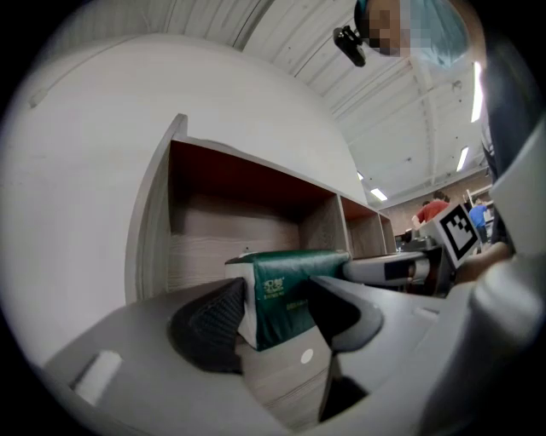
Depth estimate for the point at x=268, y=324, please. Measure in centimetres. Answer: 7.8 centimetres from the camera.
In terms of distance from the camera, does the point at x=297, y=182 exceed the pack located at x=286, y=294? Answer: Yes
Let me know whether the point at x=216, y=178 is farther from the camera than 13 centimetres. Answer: Yes
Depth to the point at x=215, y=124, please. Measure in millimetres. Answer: It's 310 millimetres away.
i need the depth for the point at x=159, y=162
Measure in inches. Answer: Looks like 4.1 inches.
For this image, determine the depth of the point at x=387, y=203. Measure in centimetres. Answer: About 316.0 centimetres from the camera.
